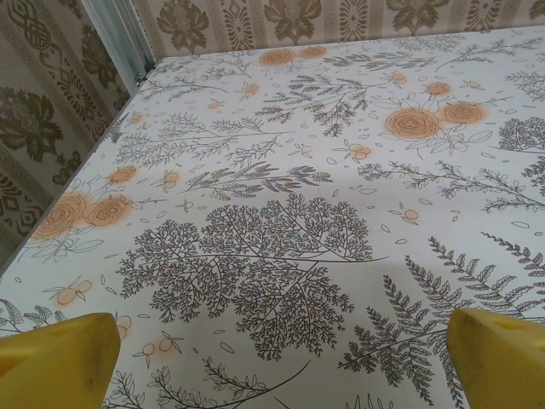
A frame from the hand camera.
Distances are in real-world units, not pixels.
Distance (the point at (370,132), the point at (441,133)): 5 cm
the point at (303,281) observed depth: 19 cm
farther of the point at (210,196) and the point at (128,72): the point at (128,72)
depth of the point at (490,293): 17 cm
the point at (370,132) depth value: 26 cm
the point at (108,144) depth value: 30 cm
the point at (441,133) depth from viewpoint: 25 cm
